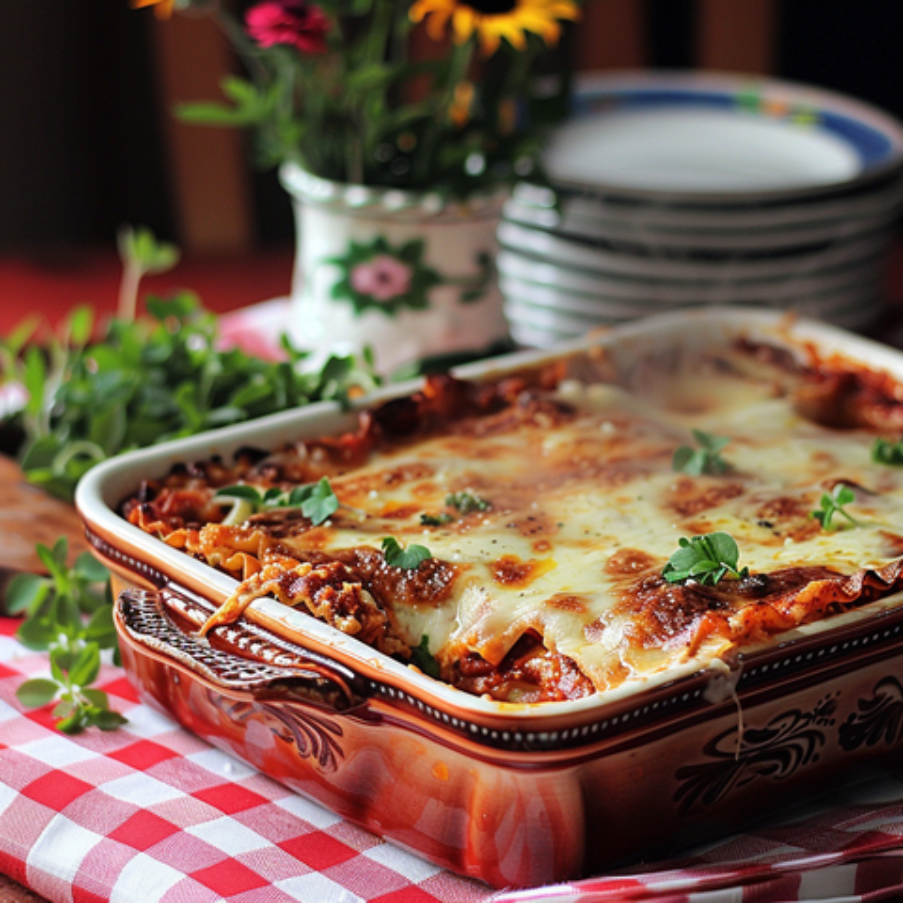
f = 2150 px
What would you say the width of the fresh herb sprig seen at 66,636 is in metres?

0.043 m

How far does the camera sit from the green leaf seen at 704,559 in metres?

0.867 m

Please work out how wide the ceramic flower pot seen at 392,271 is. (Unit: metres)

0.112 m

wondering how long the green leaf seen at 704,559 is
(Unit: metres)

0.030 m

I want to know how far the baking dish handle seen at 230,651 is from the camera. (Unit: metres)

0.855 m

